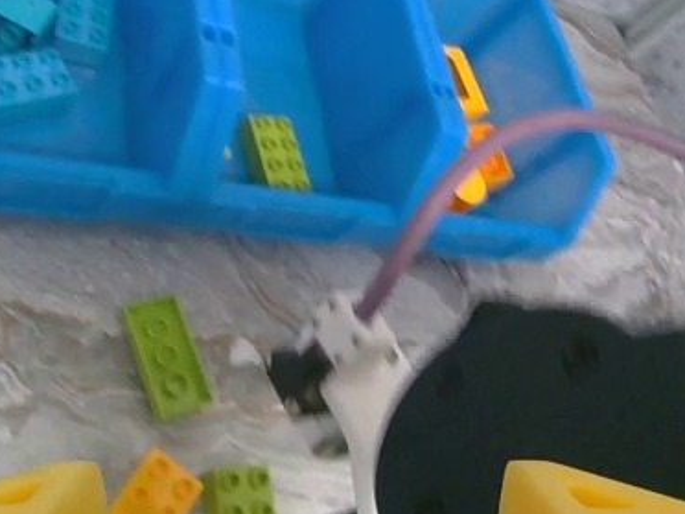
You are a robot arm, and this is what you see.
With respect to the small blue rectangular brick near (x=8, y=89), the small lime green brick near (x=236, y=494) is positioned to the right in the frame.
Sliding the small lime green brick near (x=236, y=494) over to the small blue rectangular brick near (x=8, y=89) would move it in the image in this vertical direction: up.
